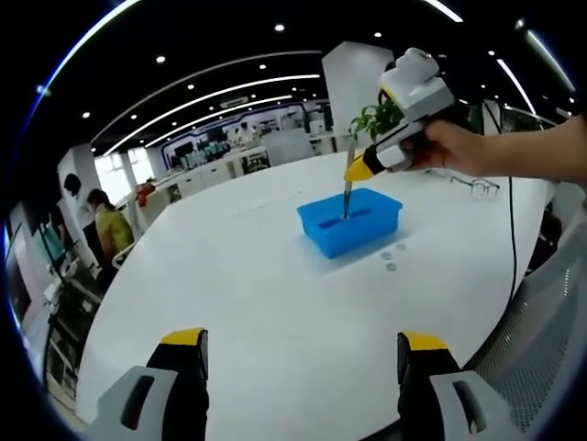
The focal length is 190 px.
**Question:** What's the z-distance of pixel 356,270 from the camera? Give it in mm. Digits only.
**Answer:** 278

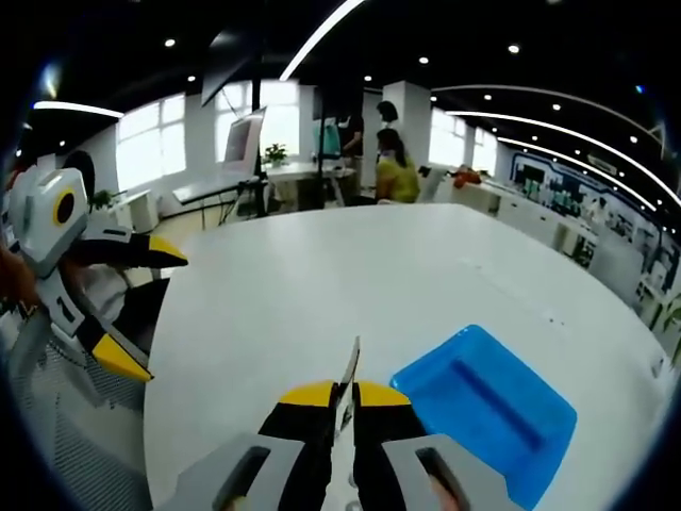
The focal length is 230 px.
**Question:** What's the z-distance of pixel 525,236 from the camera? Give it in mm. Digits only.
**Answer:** 656

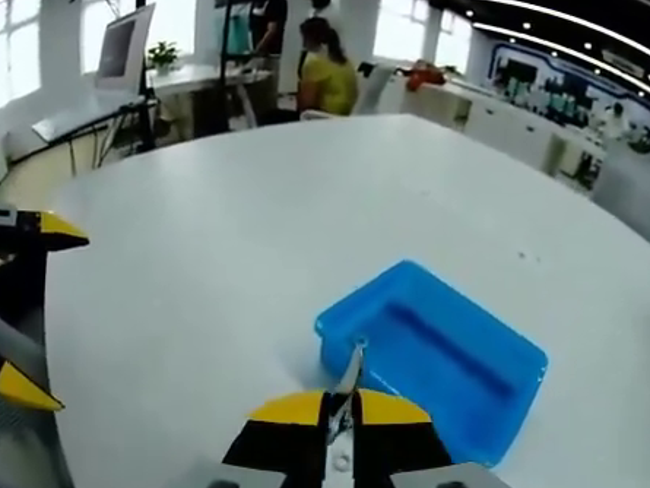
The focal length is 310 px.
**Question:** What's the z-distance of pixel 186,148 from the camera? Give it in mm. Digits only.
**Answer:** 622

